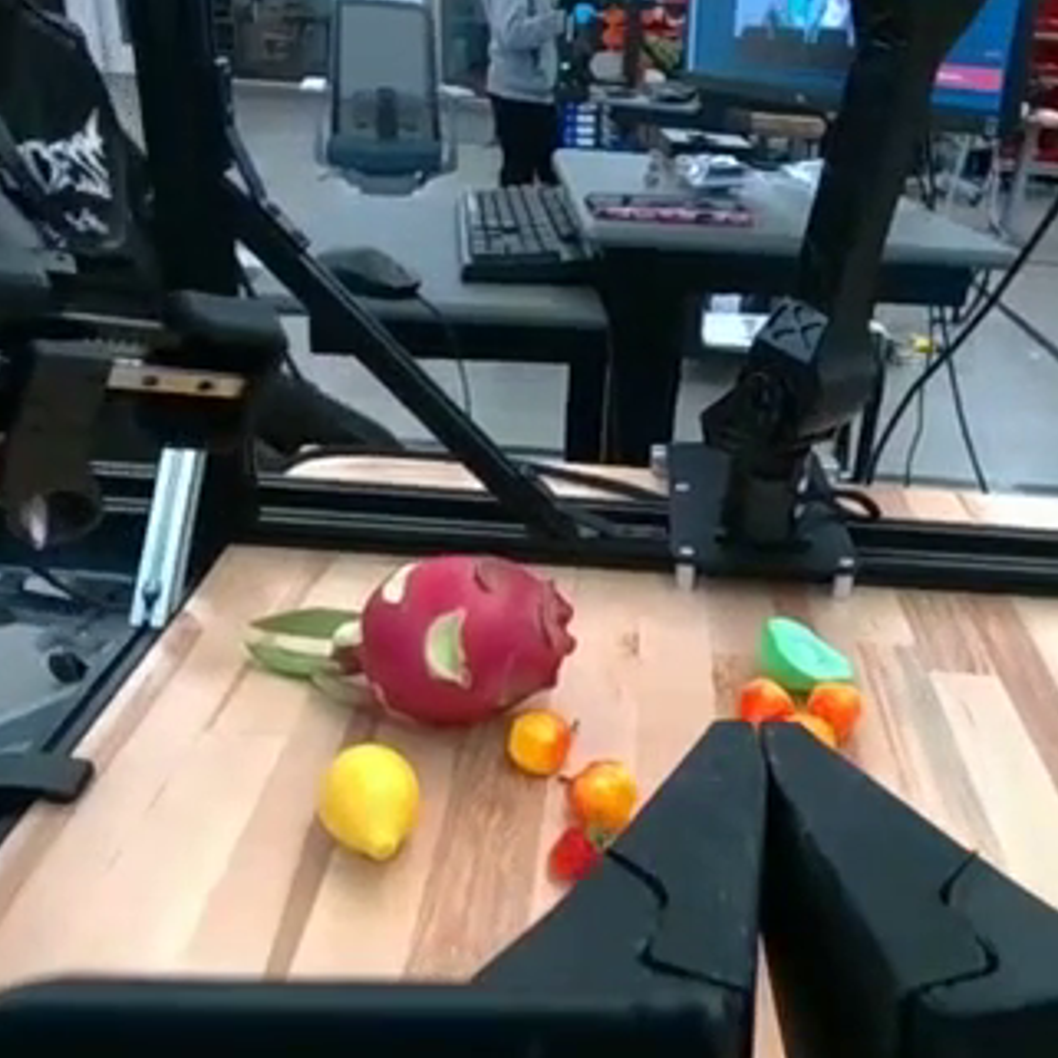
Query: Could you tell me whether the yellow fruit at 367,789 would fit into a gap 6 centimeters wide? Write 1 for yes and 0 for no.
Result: 1
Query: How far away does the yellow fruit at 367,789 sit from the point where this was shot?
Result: 46.2 centimeters
